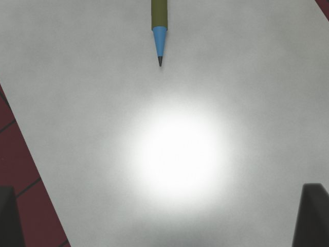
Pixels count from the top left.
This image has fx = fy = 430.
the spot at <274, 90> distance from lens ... 307 millimeters
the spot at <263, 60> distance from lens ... 312 millimeters
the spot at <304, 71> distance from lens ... 309 millimeters
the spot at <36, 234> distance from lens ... 295 millimeters
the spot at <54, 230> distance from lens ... 295 millimeters
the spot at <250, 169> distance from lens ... 296 millimeters
